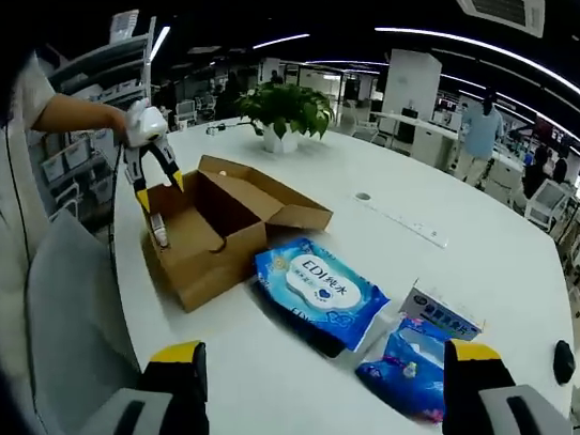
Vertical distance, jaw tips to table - 144 millimetres
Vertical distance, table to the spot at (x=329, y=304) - 40 millimetres
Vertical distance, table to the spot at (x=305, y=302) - 41 millimetres
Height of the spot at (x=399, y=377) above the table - 43 millimetres
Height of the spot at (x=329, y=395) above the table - 0 millimetres
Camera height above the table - 267 millimetres
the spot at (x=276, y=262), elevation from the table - 42 millimetres
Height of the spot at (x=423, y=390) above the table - 48 millimetres
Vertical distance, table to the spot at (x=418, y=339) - 60 millimetres
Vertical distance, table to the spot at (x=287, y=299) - 39 millimetres
